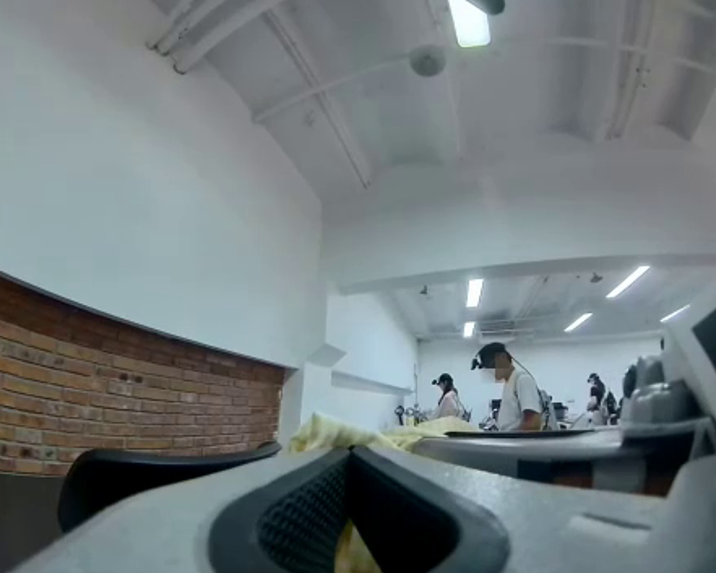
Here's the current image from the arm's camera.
Measured from the camera, pixel 252,229 is 5.1 ft away.
Along the camera's viewing axis, pixel 332,133 is 6.2 ft out.
The range from the camera to pixel 429,206 is 6.8 ft.
Looking through the camera, pixel 526,249 is about 5.4 ft away.
Between pixel 307,112 and pixel 526,249, the distance is 6.3 ft.
The distance from the camera to pixel 448,171 comes out to 7.0 ft.
distance from pixel 429,206 to pixel 332,133 is roughly 3.3 ft
The distance from the camera to pixel 307,112 comes out to 5.6 ft.
